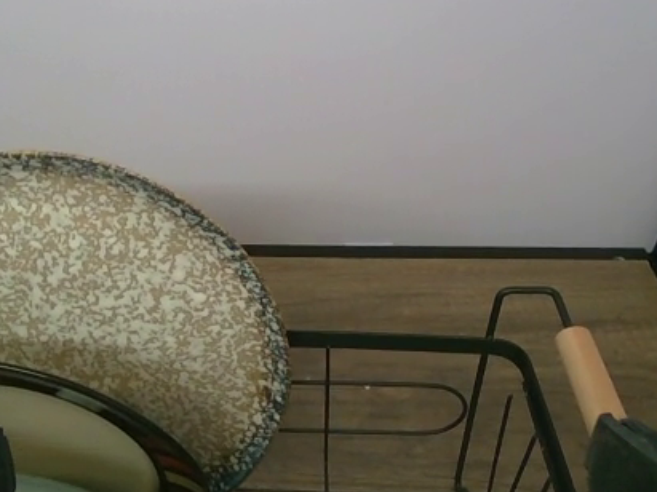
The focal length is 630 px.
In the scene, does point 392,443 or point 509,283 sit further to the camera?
point 509,283

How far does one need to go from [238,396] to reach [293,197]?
306 millimetres

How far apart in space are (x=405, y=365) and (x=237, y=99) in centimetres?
28.9

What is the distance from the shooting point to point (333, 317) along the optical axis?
0.603m

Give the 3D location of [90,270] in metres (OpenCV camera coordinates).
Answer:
(-0.139, 0.014, 0.355)

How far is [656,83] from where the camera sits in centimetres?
58.8

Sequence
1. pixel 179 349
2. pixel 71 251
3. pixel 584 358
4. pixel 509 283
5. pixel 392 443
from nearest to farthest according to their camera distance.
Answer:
pixel 584 358 → pixel 71 251 → pixel 179 349 → pixel 392 443 → pixel 509 283

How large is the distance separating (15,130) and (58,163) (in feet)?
1.109

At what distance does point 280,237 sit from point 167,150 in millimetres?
160

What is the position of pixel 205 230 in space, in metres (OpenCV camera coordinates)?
(-0.067, -0.008, 0.336)

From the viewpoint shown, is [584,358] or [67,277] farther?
[67,277]

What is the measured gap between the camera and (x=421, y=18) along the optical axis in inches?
21.21

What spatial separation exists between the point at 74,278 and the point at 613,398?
29.3 centimetres

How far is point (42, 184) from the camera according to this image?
12.91 inches

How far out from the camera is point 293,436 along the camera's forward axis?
50.2cm

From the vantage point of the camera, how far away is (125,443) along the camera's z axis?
1.113ft

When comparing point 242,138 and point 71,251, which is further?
point 242,138

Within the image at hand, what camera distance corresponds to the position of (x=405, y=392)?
1.767 ft

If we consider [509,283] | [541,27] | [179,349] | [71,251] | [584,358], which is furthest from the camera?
[509,283]

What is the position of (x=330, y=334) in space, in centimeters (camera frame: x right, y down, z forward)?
(0.1, 5.5, 38.9)

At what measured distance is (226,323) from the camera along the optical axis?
0.371 metres

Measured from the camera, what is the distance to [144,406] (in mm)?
397

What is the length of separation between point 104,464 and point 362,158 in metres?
0.385
